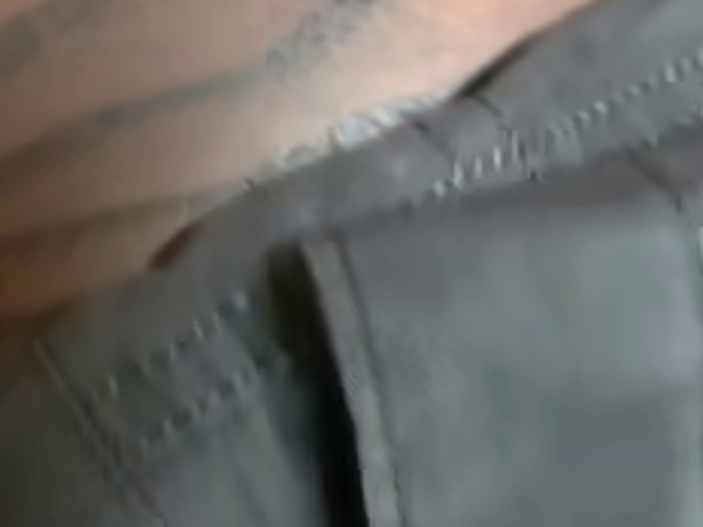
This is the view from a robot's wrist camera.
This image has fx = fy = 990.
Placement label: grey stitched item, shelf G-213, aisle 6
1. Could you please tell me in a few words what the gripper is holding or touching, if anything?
No gripper is visible
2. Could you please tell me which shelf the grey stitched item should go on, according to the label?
Shelf G-213
3. At what distance from the camera does the spot at pixel column 337, row 386 appear? Answer in a sentence.
Along the camera's viewing axis, the spot at pixel column 337, row 386 is 10.6 cm out.
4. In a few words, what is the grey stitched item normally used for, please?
Wearing as clothing
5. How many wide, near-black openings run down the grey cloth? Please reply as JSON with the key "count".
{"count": 1}
6. depth from camera for the grey waistband near column 701, row 349
Answer in a sentence.
The camera is separated from the grey waistband near column 701, row 349 by 10.8 cm.
